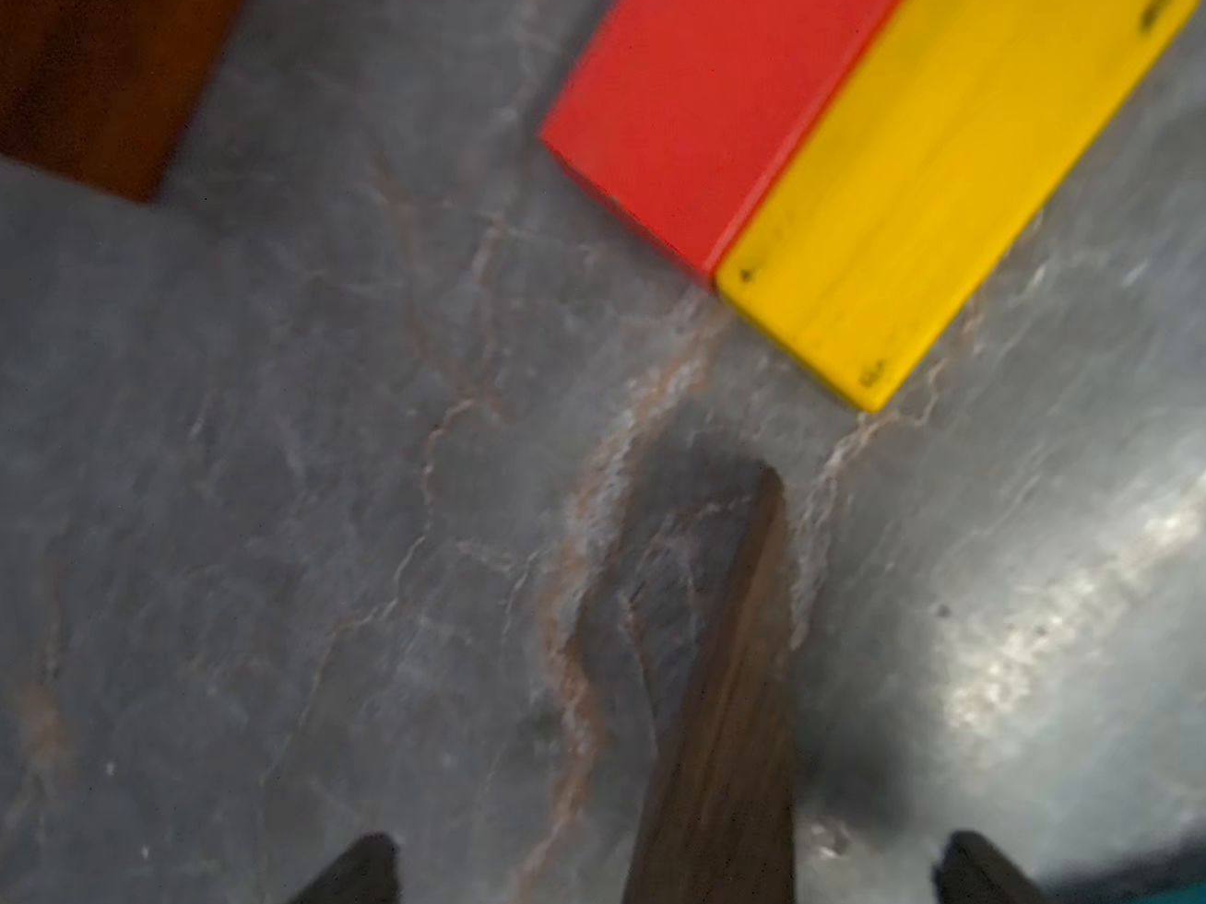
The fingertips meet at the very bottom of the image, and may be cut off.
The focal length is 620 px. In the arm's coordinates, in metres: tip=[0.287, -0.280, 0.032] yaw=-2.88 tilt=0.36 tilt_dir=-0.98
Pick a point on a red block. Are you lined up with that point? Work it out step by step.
Red block: at (712, 99)
Where the gripper would land: (657, 871)
Gap right in the image ≈ 0.008 m
Gap up in the image ≈ 0.102 m
Image right, in the arm's axes = (cos(yaw), sin(yaw)) = (cos(-2.88), sin(-2.88)) = (-0.966, -0.259)
Image up, in the arm's axes = (-sin(yaw), cos(yaw)) = (0.259, -0.966)
Move = gap right · image right + gap up · image up = 0.008 · (-0.966, -0.259) + 0.102 · (0.259, -0.966) = (0.019, -0.101) m
Goal = tip + move = (0.287, -0.280) + (0.019, -0.101) = (0.306, -0.381) m
Length of the move = √(0.019² + (-0.101)²) = 0.103 m
Lined up (within 0.02 m)? 0.103 ≥ 0.02, so no
